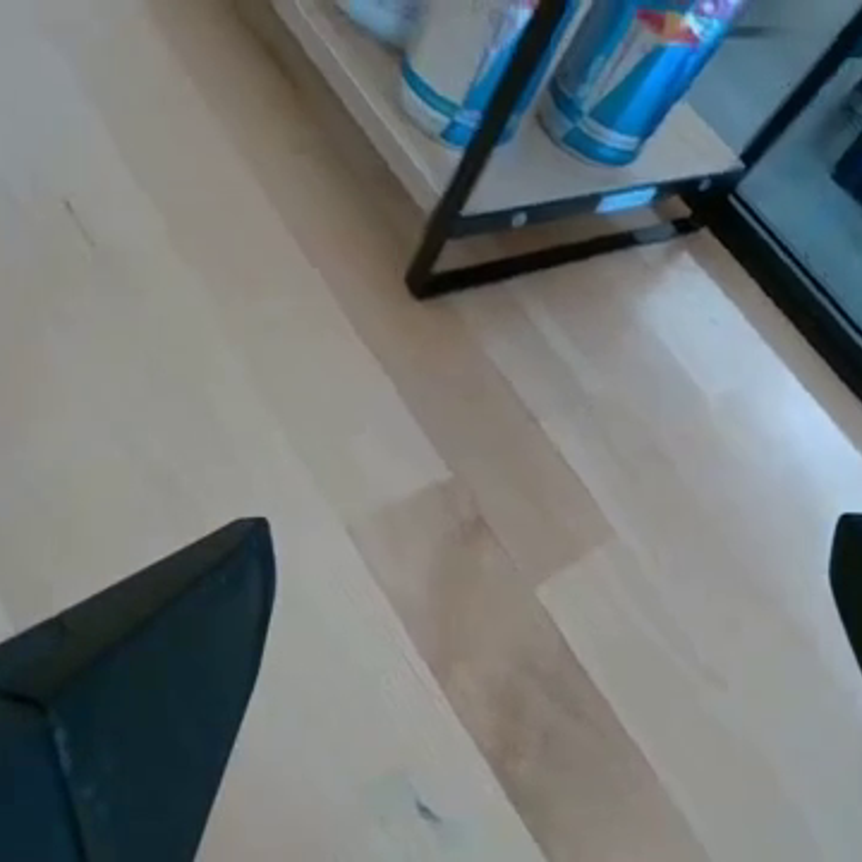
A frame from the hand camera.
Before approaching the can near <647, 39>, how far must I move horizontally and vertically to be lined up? right 54 mm, up 89 mm
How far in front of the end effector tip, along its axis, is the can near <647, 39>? 229 mm
